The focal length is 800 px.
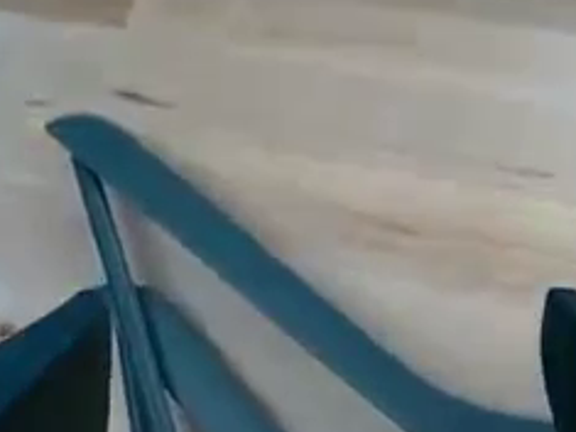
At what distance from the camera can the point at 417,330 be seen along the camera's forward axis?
0.981 ft

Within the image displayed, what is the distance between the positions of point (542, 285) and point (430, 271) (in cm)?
4.1

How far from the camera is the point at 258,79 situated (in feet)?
1.140

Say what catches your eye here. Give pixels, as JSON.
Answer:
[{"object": "hanger", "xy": [305, 315]}]

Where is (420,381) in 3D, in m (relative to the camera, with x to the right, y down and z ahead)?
(0.048, 0.060, 0.292)

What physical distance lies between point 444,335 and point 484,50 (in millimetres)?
118

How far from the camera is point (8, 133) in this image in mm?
371

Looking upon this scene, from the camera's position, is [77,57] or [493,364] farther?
[77,57]

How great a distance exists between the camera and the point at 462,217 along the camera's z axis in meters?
0.308

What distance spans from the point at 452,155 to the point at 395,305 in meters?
0.064

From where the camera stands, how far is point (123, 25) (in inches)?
14.72

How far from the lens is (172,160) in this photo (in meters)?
0.346

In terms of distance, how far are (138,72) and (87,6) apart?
50 millimetres

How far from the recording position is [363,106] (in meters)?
0.331

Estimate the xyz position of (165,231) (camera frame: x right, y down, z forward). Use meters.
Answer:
(-0.052, 0.006, 0.336)

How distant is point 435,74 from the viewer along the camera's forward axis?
0.328 meters
